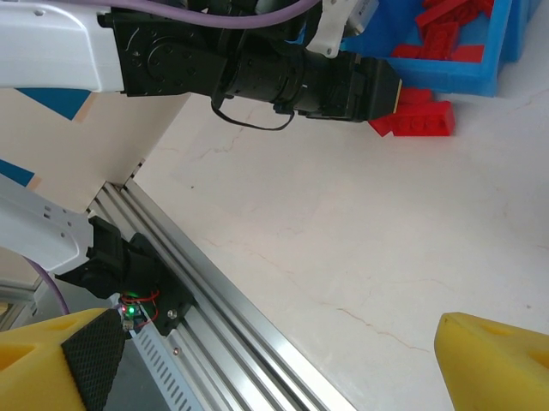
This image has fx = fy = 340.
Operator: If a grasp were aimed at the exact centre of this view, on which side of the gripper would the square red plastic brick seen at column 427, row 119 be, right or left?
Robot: right
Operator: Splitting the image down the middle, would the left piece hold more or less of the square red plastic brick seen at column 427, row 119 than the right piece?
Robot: less
